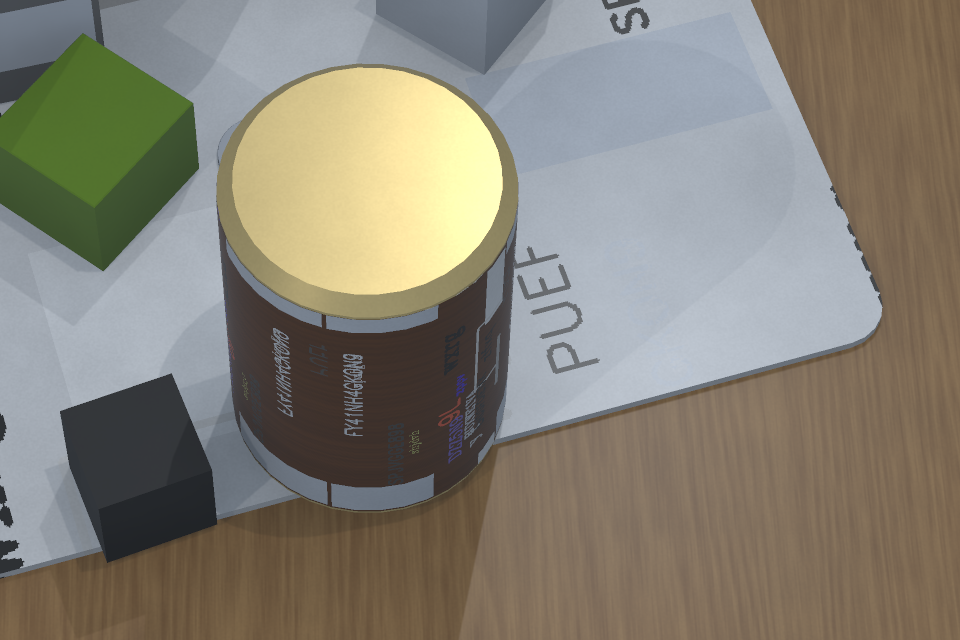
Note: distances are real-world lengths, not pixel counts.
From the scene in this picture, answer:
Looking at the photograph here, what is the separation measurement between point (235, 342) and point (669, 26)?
0.634ft

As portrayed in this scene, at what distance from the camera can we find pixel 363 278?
795 mm

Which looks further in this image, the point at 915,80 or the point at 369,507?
the point at 915,80

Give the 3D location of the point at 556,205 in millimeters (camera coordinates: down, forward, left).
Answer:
(-32, 937, -22)

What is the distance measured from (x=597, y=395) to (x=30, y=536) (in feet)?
0.518

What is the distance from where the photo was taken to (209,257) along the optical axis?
36.45 inches

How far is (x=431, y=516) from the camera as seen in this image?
890mm

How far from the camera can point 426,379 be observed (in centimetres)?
82.6

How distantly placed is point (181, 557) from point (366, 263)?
4.93 inches

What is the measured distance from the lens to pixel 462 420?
2.814ft

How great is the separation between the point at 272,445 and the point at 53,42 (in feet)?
0.468

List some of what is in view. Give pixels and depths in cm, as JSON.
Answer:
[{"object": "cube", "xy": [139, 467], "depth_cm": 85.7}]

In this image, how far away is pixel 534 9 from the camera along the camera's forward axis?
3.178ft

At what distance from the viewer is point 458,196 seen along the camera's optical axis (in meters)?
0.808

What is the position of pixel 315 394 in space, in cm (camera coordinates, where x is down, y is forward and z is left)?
(1.9, 83.1, 4.1)

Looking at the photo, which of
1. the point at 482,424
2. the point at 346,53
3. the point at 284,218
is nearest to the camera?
the point at 284,218

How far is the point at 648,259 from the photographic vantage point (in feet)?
3.048

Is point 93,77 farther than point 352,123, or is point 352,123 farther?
point 93,77
